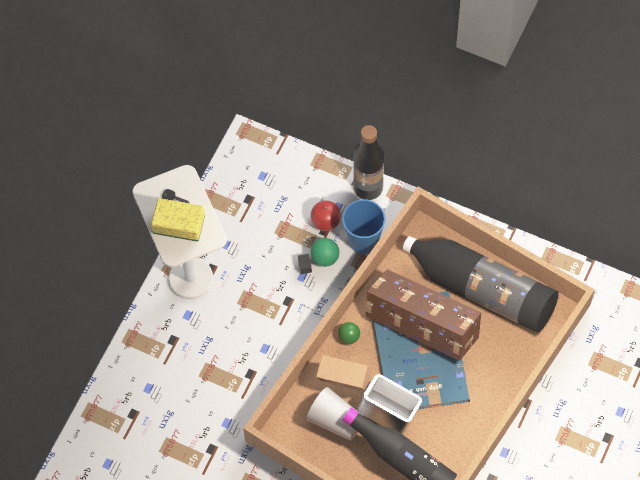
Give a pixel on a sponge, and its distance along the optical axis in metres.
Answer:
[178,219], 3.529 metres

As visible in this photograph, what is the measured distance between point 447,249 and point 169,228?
0.56 m

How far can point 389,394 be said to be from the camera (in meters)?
3.70

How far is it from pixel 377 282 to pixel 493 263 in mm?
224

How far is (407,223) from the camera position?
386.7cm

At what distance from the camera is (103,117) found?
5.03m

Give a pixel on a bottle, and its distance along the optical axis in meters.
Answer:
(398,450), 3.591 meters

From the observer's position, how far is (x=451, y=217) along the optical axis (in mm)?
3828

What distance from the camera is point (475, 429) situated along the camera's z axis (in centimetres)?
369.6

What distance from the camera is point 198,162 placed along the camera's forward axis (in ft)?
16.31

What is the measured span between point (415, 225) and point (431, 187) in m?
1.06

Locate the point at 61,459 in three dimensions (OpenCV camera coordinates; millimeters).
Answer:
(-487, 413, 3687)

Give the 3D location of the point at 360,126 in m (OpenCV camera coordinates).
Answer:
(0.104, -0.290, 5.008)

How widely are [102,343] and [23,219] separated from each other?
399 millimetres

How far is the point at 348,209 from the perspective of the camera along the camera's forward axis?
3794 millimetres

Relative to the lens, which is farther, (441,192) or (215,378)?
(441,192)

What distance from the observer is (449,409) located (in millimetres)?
3714

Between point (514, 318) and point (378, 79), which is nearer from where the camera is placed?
point (514, 318)
